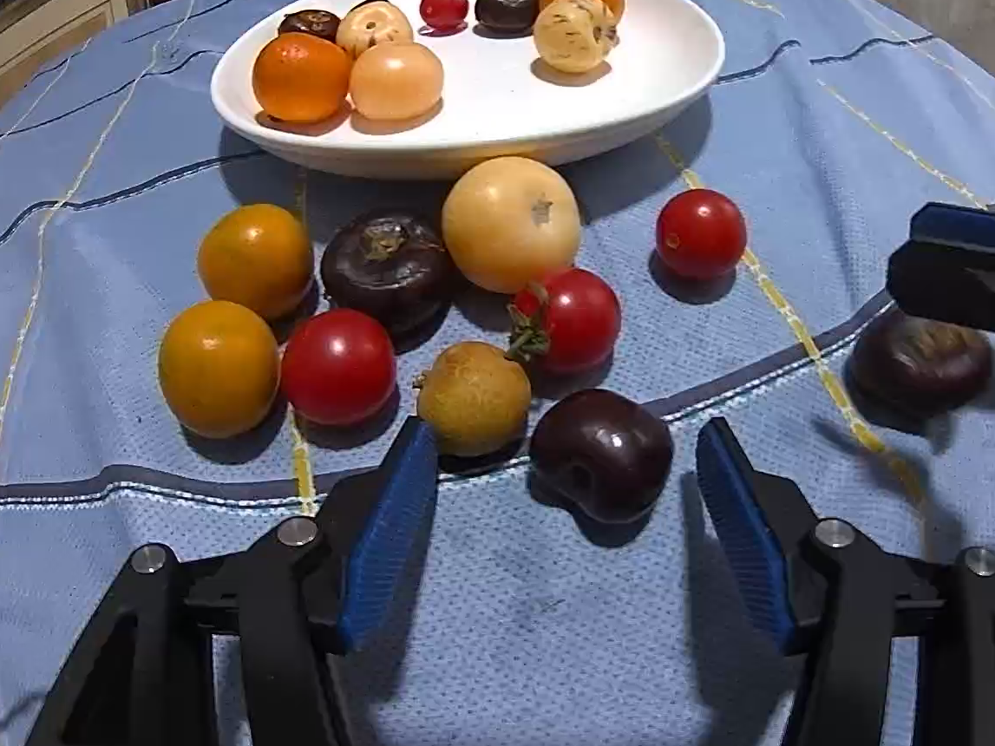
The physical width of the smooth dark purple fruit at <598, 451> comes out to 3.2 cm.
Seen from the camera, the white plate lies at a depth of 22.6 cm.
